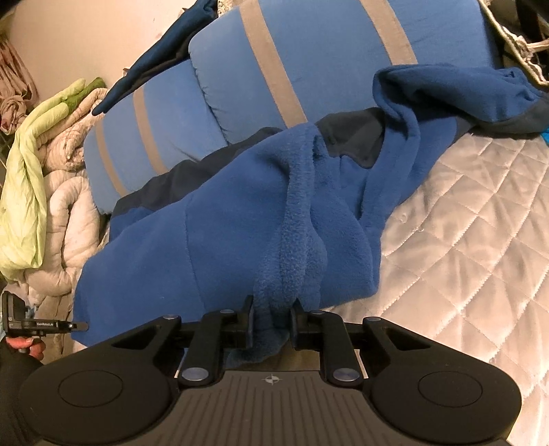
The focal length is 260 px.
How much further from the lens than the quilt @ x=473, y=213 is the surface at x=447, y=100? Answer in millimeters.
32
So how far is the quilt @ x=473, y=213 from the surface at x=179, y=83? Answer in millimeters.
628
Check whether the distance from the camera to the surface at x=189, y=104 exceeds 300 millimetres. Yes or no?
Yes.
